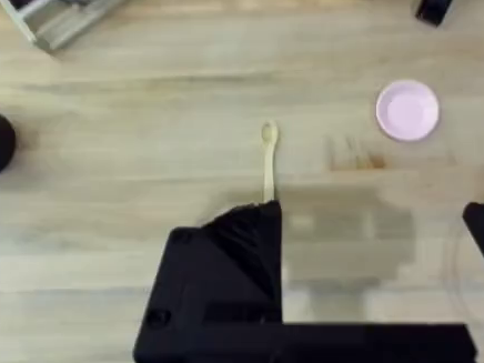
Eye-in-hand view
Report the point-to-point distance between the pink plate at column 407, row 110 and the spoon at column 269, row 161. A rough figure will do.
Roughly 19 cm.
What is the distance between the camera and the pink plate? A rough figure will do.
Somewhere near 52 cm.
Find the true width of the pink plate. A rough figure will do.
I'd say 8 cm.
